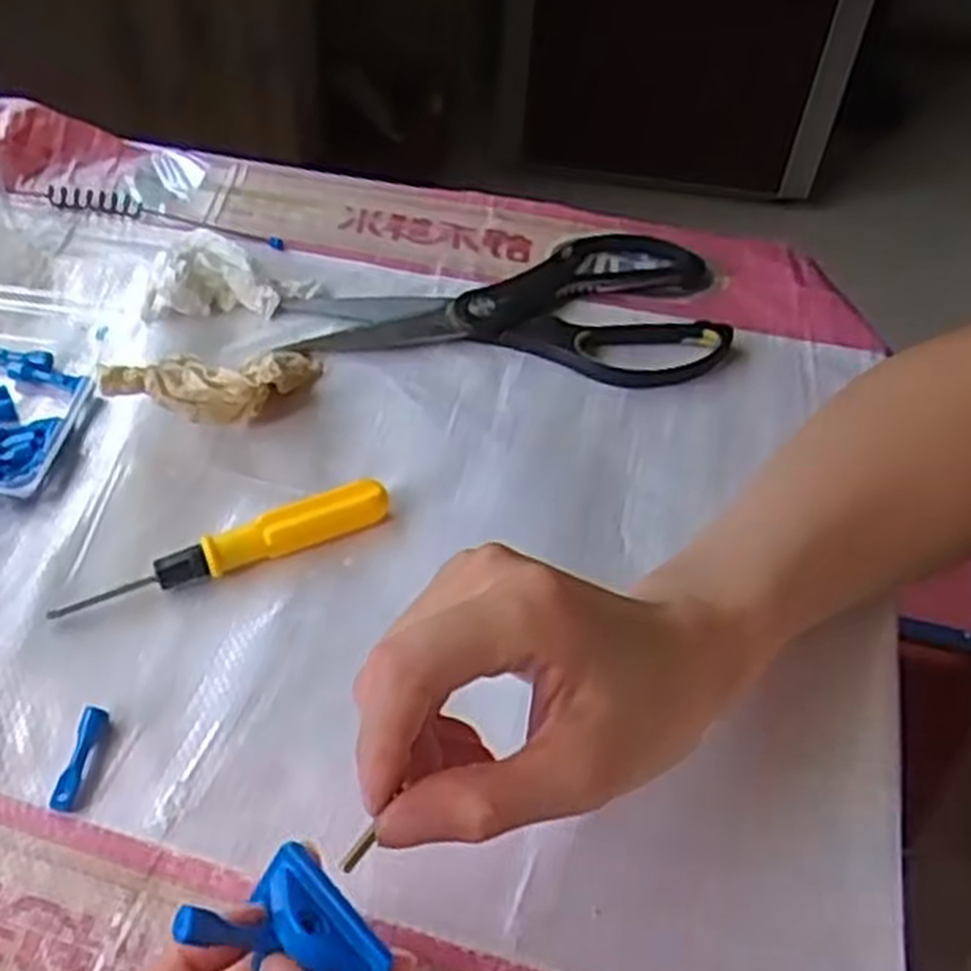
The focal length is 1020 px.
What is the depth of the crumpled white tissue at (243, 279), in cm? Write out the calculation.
Edges: (148, 288), (321, 284)
Physical size across the line of sight ≈ 8.9 cm
Size in the image = √((321 - 148)² + (288 - 284)²) = 173 px
Distance from the camera = focal length · physical size / size in the image = 1020 · 8.9 / 173 = 52.5 cm
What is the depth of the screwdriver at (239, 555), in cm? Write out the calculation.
Edges: (47, 614), (389, 494)
Physical size across the line of sight ≈ 14.9 cm
Size in the image = √((389 - 47)² + (614 - 494)²) = 362 px
Distance from the camera = focal length · physical size / size in the image = 1020 · 14.9 / 362 = 42.0 cm
